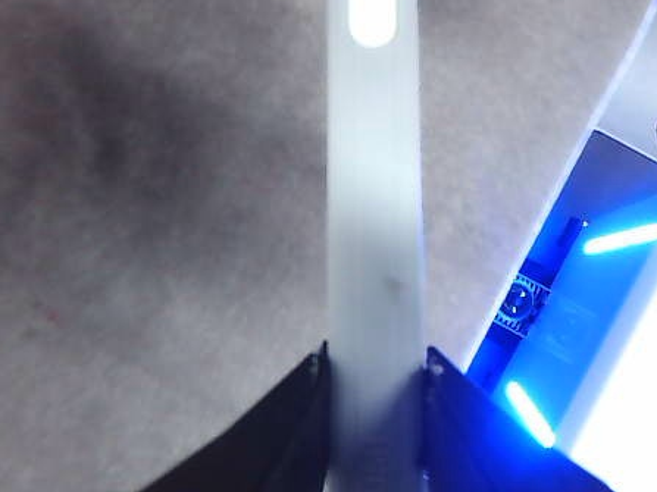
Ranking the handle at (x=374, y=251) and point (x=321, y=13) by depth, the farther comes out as point (x=321, y=13).
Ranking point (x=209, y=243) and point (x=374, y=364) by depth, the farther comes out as point (x=209, y=243).
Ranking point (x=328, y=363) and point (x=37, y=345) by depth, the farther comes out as point (x=37, y=345).
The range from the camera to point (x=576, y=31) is 25.5 centimetres.
